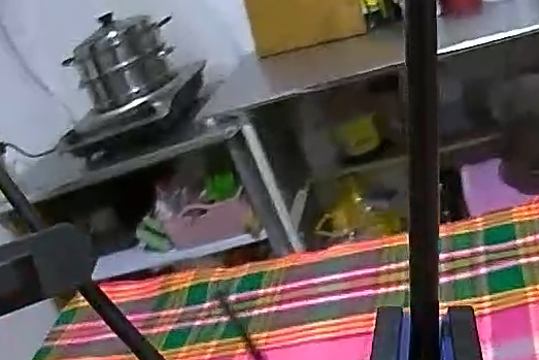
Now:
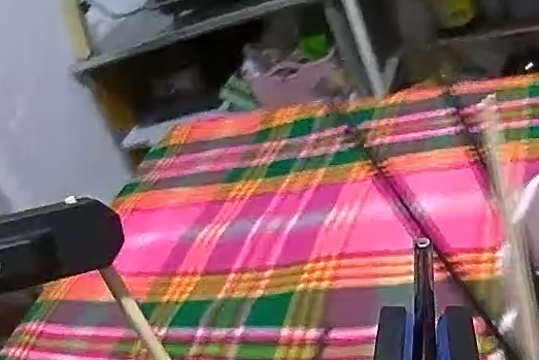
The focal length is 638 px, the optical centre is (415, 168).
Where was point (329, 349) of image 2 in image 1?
out of view
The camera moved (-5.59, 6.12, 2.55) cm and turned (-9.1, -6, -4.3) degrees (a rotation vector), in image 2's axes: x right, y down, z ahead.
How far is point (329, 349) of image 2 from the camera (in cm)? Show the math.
In image 1: out of view, so can't triangulate
Depth ≈ 41.4 cm
